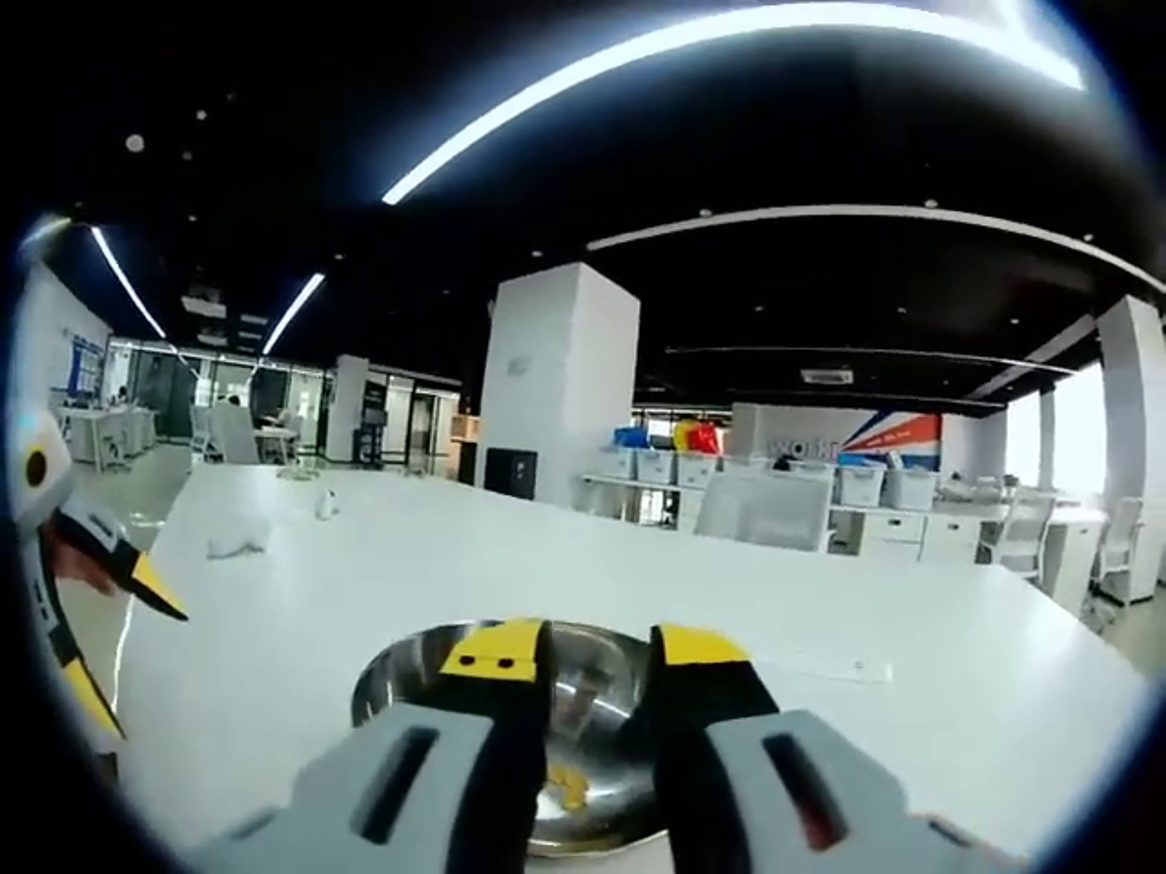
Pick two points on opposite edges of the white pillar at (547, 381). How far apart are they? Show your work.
Real size ≈ 143.5 cm
Edges: (484, 373), (632, 392)
Size in the image = sqrt((632 - 484)^2 + (392 - 373)^2) = 149 px
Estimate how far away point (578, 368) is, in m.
3.117
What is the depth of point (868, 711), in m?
0.224
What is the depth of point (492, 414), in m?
3.402
